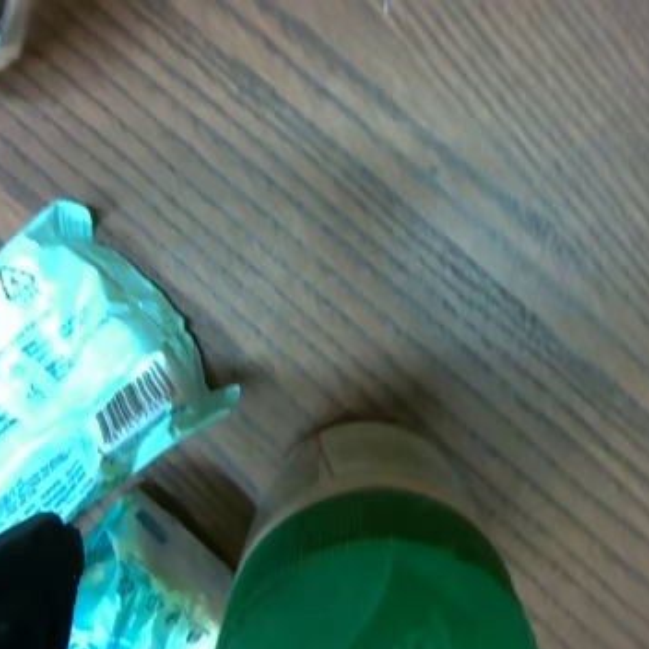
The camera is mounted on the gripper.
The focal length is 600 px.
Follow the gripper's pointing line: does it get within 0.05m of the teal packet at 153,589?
No.
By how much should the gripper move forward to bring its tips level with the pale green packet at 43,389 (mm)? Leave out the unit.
73
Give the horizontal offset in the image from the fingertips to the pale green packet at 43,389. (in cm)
9.7 to the left
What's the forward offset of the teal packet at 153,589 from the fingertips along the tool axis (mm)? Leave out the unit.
46
